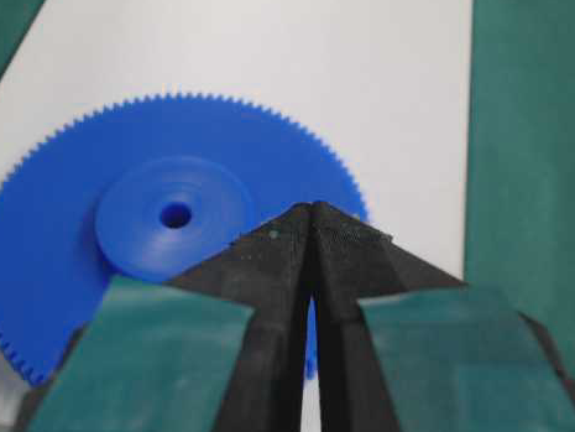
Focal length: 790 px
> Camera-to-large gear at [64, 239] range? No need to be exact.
30cm
